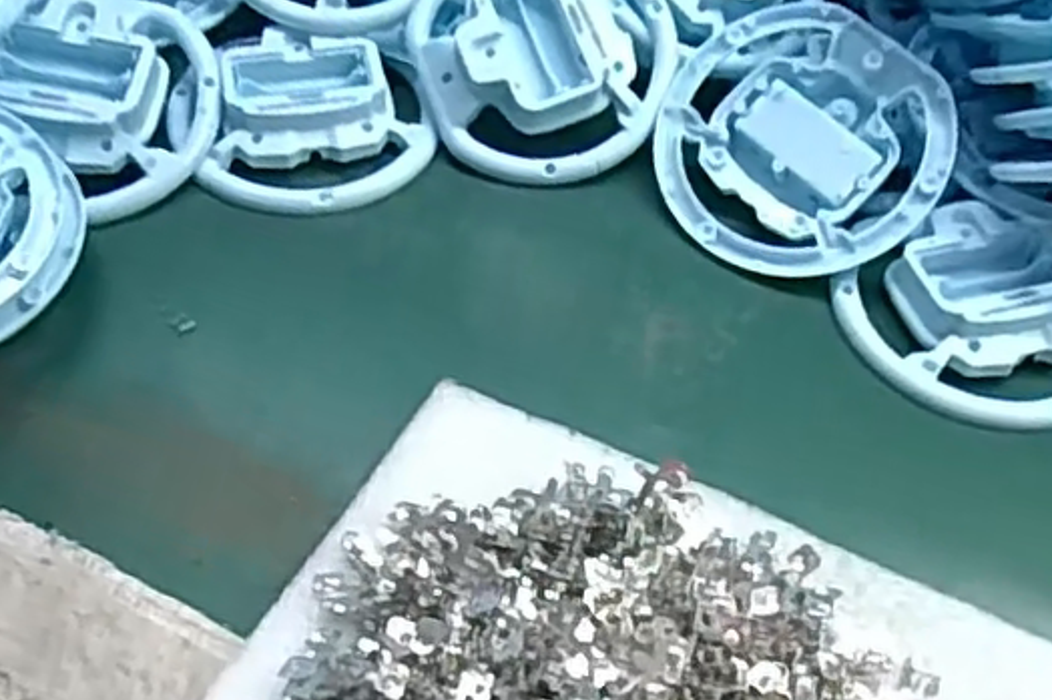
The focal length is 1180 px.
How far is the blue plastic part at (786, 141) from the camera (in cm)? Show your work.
Opposite edges: (652, 139), (959, 139)
Actual span ≈ 11.5 cm
Apparent span = 959 - 652 = 307 px
Distance from the camera = focal length * actual span / apparent span = 1180 * 11.5 / 307 = 44.2 cm
